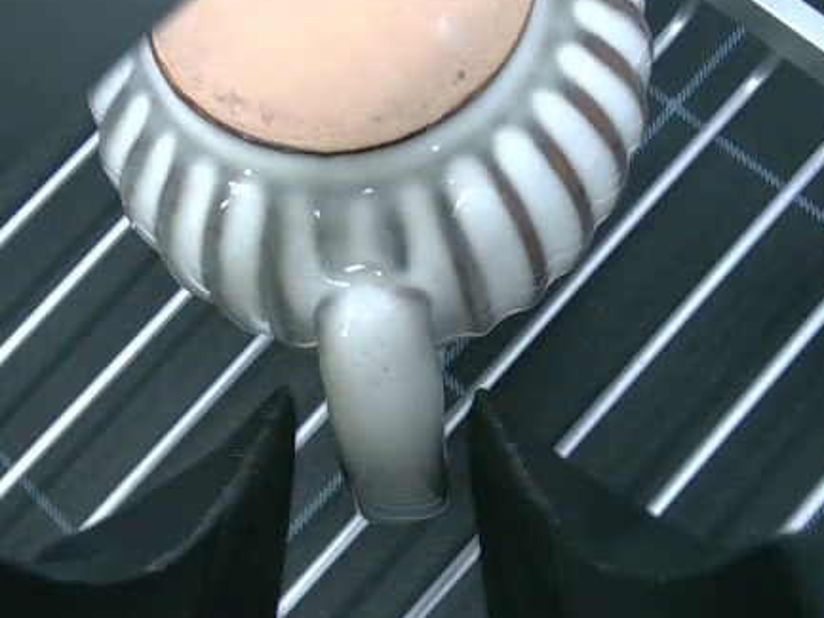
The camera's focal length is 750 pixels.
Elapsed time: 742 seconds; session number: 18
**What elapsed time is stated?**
The stated elapsed time is 742 seconds.

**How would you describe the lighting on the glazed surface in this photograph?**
The light produces small, bright reflections on the glossy glaze.

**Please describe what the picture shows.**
An upturned, ribbed, pale ceramic cup rests on a metal wire rack above a dark surface, with its handle between two dark gripper fingers.

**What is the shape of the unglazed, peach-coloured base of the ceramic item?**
Round, partly cut off

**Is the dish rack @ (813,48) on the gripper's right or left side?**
right

